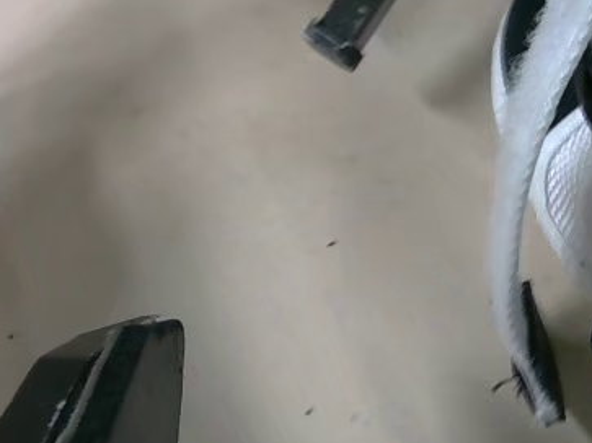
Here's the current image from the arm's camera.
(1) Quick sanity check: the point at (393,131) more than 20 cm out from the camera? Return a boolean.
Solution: False
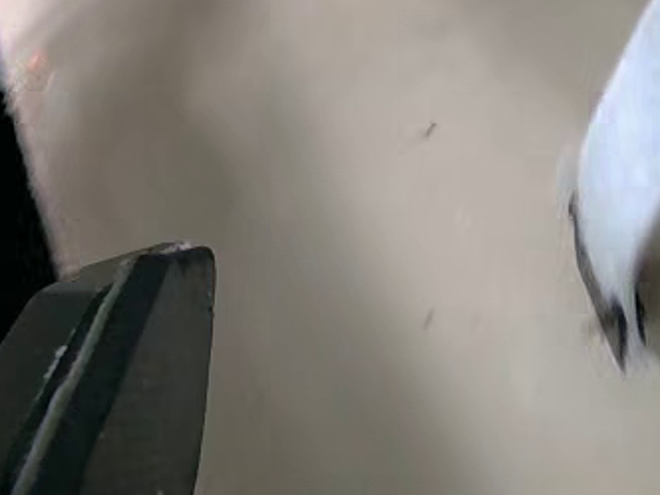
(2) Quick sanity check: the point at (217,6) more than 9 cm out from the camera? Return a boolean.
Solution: True
